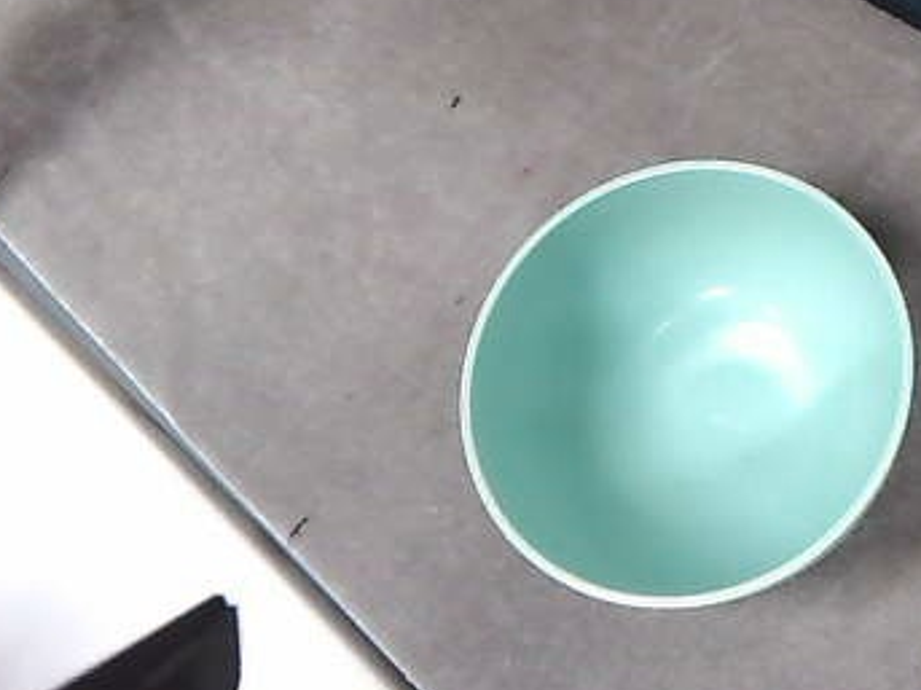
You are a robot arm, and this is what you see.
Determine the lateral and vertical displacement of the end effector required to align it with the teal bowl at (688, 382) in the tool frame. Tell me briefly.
You'd move 3.0 centimetres right and 7.1 centimetres down.

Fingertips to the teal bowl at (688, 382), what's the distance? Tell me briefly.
I estimate 24.1 centimetres.

